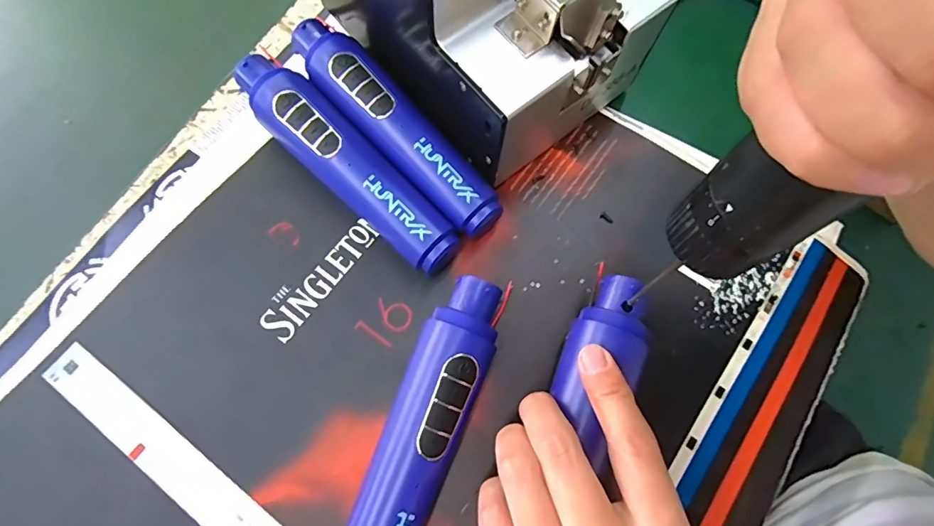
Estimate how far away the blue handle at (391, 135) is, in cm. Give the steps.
Endpoints: (297, 25), (494, 223)
True size ~ 17.3 cm
Size in pixels = sqrt((494 - 297)**2 + (223 - 25)**2) = 279 px
Focal length ~ 470 px
Distance from the camera = focal length * true size / size in pixels = 470 * 17.3 / 279 = 29.1 cm
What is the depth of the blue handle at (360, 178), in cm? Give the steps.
Endpoints: (242, 59), (448, 264)
True size ~ 17.5 cm
Size in pixels = sqrt((448 - 242)**2 + (264 - 59)**2) = 291 px
Distance from the camera = focal length * true size / size in pixels = 470 * 17.5 / 291 = 28.3 cm
